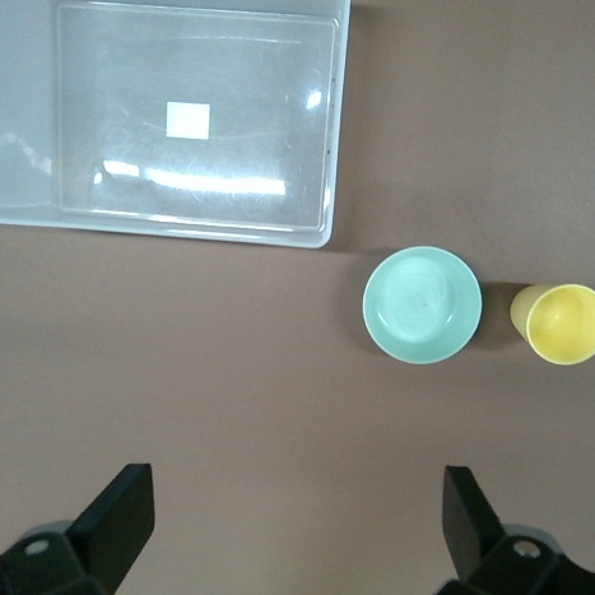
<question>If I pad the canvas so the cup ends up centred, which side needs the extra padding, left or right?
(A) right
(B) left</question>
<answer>(A)</answer>
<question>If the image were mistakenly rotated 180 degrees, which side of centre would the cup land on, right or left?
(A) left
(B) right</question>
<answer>(A)</answer>
